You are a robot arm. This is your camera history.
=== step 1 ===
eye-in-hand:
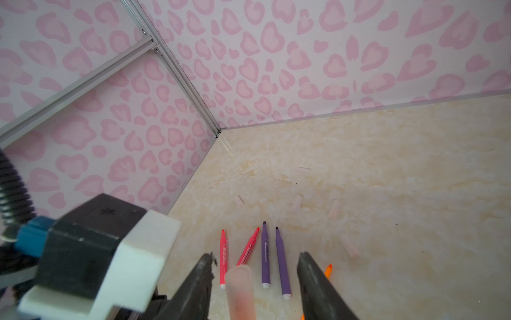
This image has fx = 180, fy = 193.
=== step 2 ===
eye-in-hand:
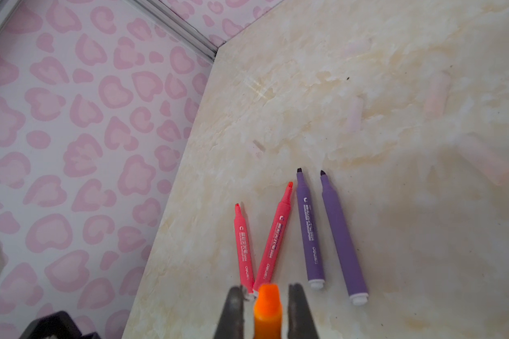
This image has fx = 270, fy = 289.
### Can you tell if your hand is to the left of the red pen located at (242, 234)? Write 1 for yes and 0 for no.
0

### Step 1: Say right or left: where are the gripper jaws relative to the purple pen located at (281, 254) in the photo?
left

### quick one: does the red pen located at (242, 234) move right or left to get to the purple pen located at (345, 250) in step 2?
right

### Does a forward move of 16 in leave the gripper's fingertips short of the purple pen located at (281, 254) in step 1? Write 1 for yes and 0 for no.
0

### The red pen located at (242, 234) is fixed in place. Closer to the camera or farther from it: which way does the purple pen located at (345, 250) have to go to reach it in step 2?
farther

